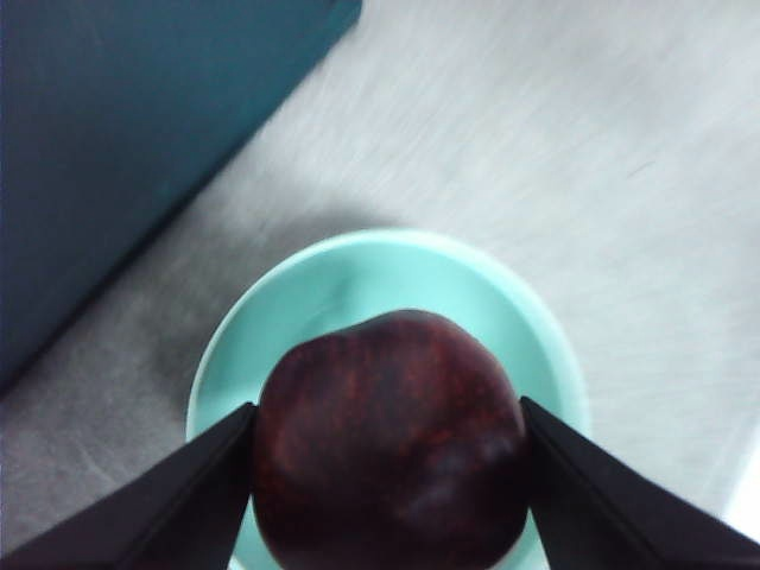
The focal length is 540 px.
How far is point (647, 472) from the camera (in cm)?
23.6
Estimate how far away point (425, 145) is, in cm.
24.9
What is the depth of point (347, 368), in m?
0.11
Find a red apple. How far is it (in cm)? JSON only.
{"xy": [392, 451], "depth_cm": 9.5}
